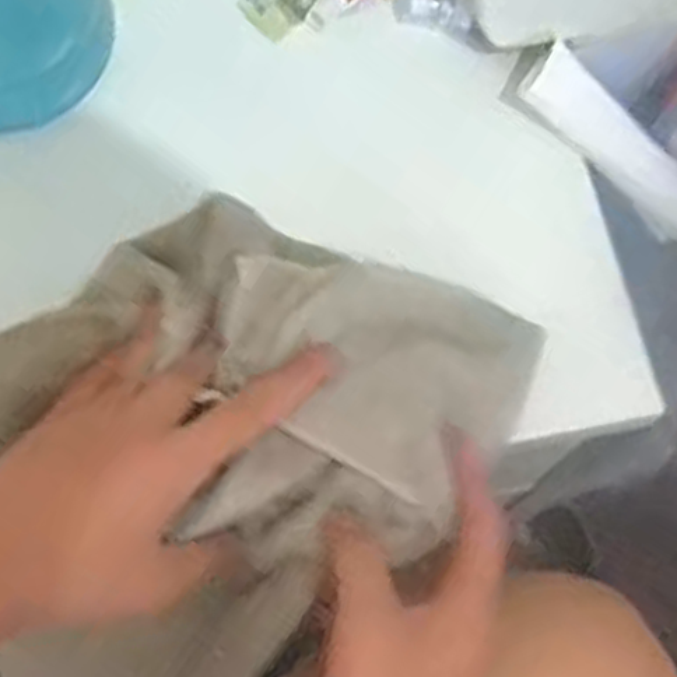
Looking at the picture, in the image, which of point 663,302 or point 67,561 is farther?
point 663,302

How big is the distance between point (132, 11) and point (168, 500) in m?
0.279

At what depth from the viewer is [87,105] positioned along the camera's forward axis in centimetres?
54.6

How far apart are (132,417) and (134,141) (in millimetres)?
186

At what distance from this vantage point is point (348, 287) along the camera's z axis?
456mm

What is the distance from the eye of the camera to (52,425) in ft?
1.445

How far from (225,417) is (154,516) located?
0.172 ft

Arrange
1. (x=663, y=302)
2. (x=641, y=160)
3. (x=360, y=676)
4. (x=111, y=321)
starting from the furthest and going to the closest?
(x=663, y=302) > (x=641, y=160) > (x=111, y=321) > (x=360, y=676)

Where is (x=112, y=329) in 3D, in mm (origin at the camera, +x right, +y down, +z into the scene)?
(-107, -4, 478)

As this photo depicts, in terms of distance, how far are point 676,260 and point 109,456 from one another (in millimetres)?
353

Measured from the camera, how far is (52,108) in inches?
21.13

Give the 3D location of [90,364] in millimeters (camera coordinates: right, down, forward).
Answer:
(-114, 12, 465)

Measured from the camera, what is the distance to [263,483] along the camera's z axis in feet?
1.432

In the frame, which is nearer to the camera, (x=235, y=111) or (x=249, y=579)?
(x=249, y=579)

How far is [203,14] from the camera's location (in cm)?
56.7

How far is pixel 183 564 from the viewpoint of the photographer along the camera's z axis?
42.5 centimetres

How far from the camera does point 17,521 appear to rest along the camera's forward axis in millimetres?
402

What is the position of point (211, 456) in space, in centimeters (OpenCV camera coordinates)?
(-5.5, 5.1, 43.5)

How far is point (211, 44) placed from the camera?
1.857ft

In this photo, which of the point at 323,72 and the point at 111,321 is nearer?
the point at 111,321

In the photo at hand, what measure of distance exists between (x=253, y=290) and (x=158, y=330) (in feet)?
0.168

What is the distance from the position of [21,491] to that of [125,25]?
0.269 m

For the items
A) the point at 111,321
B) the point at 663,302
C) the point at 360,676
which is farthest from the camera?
the point at 663,302
